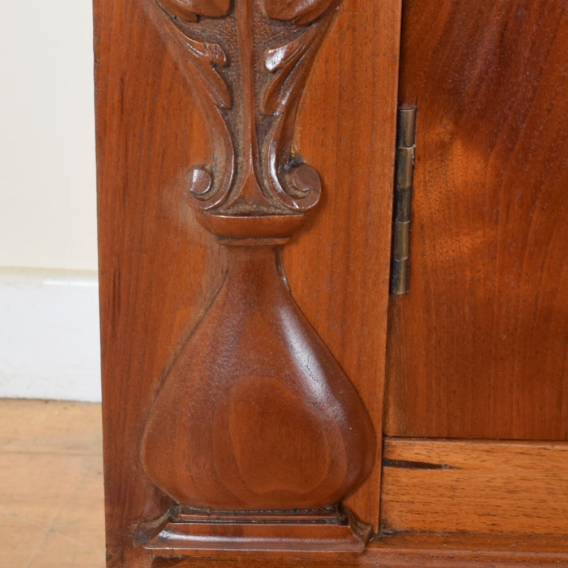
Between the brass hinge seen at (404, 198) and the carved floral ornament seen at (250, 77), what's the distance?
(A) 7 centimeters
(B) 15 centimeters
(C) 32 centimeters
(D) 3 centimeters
A
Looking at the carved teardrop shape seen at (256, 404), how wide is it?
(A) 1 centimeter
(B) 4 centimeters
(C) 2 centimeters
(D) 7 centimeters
D
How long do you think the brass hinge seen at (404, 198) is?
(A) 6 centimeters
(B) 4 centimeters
A
